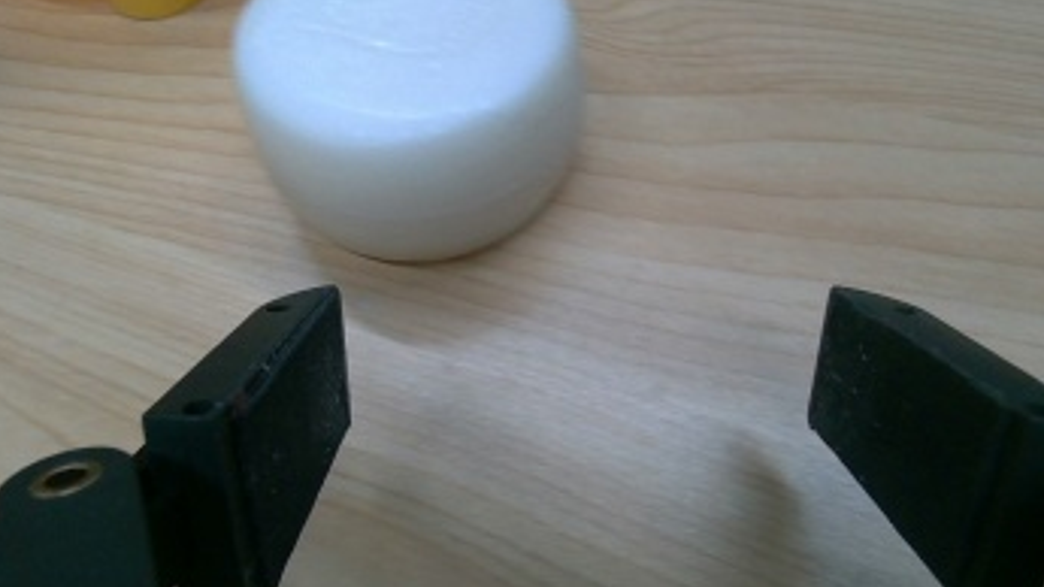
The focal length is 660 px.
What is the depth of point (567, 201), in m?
0.142
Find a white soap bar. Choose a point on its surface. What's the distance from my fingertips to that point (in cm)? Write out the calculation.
Where the fingertips would meet: pixel (577, 340), depth ≈ 11.2 cm
White soap bar: pixel (407, 59), depth ≈ 11.3 cm
Forward = object depth - fingertip depth = 11.3 - 11.2 = 0.1 cm
Right of the fingertips ≈ -2.9 cm
Down from the fingertips ≈ -4.8 cm
Total distance = √(forward² + right² + down²) = √(0.1² + (-2.9)² + (-4.8)²) = 5.6 cm
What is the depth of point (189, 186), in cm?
14.7
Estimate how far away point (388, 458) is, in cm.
11.5
